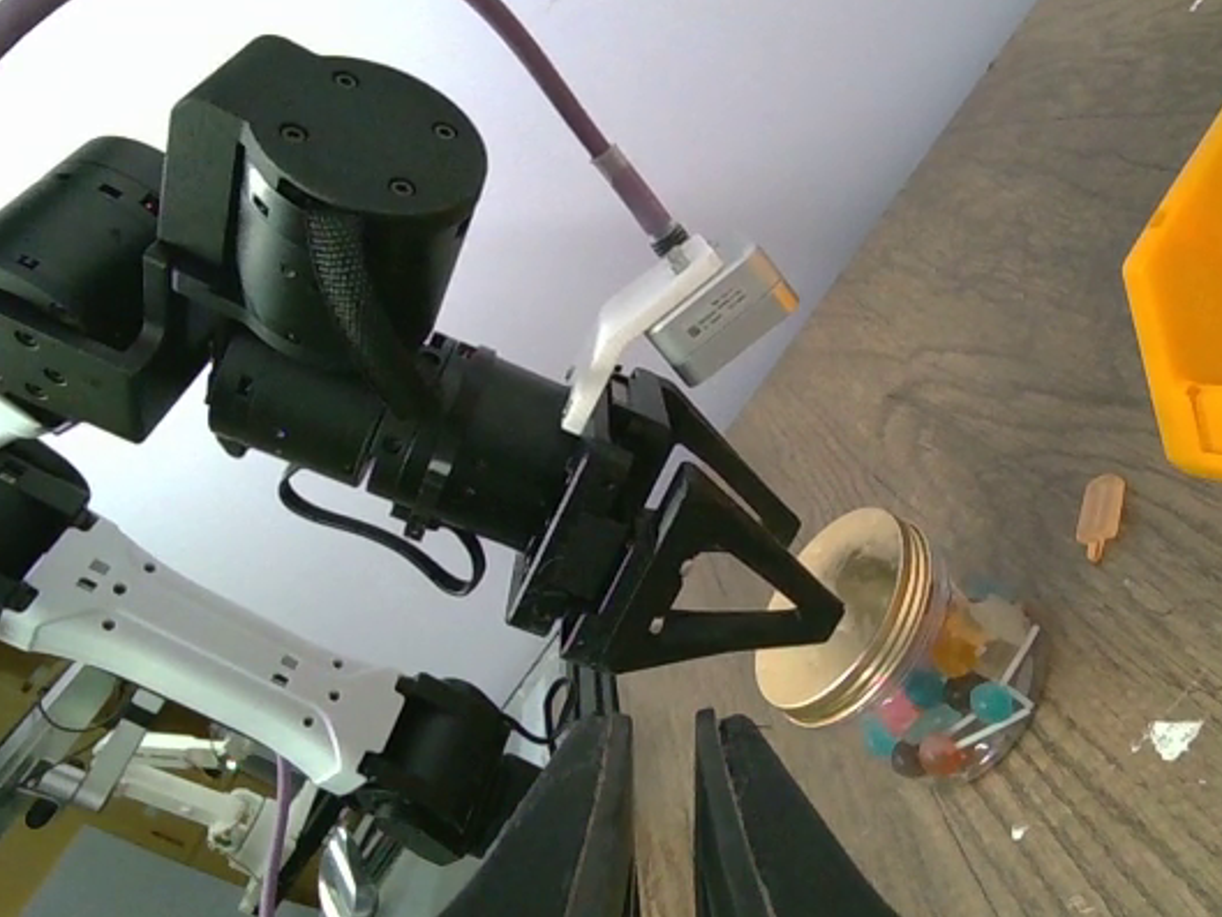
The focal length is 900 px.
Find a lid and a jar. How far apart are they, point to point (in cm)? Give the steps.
Lid: at (874, 557), depth ≈ 31.9 cm
Jar: at (925, 666), depth ≈ 30.8 cm
Difference across the image ≈ 3.9 cm
Depth difference = 31.9 − 30.8 = 1.1 cm
Straight-line distance = √(difference across the image² + depth difference²) = √(3.9² + 1.1²) = 4.1 cm
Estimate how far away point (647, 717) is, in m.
0.581
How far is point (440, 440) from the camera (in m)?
0.267
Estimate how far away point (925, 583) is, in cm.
30.2
